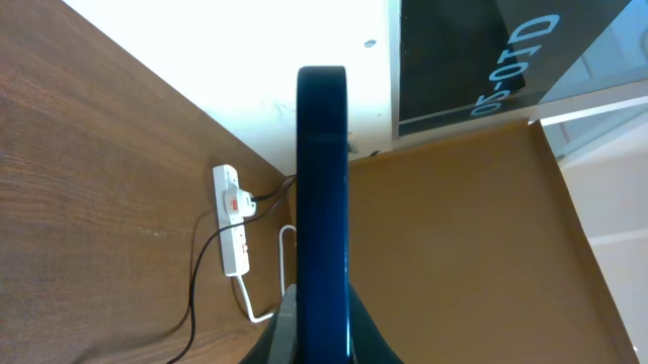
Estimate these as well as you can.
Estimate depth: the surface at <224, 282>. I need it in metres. 0.570
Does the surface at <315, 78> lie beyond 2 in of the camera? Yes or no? Yes.
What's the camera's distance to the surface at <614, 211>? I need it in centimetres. 188.8
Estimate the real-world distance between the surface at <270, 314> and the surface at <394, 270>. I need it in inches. 15.9
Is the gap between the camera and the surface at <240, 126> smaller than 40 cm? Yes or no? No.
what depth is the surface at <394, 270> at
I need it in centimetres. 95.8
